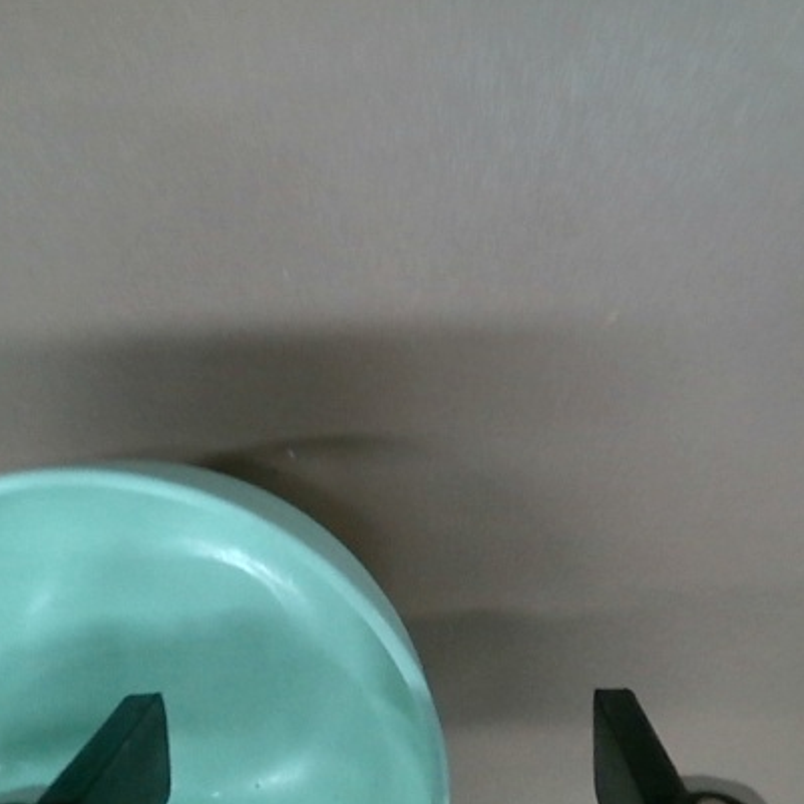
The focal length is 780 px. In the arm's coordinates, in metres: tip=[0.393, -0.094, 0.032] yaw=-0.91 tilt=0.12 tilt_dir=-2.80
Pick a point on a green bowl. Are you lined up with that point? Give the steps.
Green bowl: pixel (89, 668)
Spot straight below the gripper: (385, 680)
Gap right in the image: about -0.074 m
Gap up in the image: about -0.004 m
Image right, in the arm's axes = (cos(yaw), sin(yaw)) = (cos(-0.91), sin(-0.91)) = (0.614, -0.790)
Image up, in the arm's axes = (-sin(yaw), cos(yaw)) = (0.790, 0.614)
Move = gap right * image right + gap up * image up = -0.074 * (0.614, -0.790) + (-0.004) * (0.790, 0.614) = (-0.049, 0.056) m
New position = tip + move = (0.393, -0.094) + (-0.049, 0.056) = (0.344, -0.038) m
Length of the move = sqrt((-0.049)^2 + 0.056^2) = 0.074 m
Lined up (within 0.02 m)? 0.074 >= 0.02, so no
